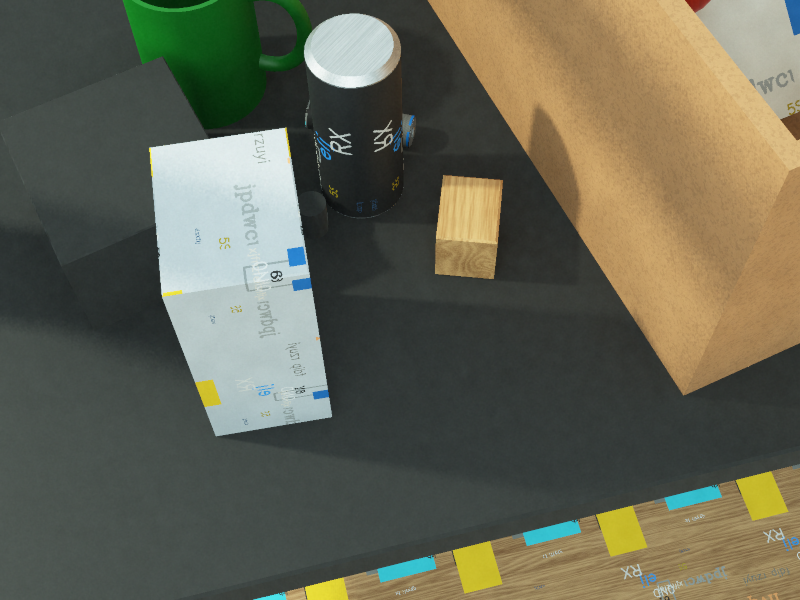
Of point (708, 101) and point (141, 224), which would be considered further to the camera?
point (141, 224)

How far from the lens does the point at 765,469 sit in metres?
0.670

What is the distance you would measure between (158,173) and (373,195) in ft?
0.604

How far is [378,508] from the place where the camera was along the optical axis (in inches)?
25.15

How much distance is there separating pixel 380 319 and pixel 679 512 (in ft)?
2.405

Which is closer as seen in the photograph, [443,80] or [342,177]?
[342,177]

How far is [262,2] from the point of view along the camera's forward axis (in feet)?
2.711

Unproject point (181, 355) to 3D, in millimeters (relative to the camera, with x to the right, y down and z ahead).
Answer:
(-130, 33, 687)

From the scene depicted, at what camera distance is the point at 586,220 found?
70.6cm

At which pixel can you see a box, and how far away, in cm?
(239,279), 52.4 cm

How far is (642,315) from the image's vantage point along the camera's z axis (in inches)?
26.81

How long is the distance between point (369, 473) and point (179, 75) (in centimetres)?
27.7

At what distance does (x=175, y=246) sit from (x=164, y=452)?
0.169m

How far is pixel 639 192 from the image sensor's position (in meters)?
0.621

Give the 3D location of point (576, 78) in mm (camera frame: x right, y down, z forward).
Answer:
(98, -122, 640)

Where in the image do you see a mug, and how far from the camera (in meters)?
(214, 51), 0.711 meters

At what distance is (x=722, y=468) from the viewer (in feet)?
2.130

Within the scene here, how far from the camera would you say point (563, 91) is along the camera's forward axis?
2.177 ft
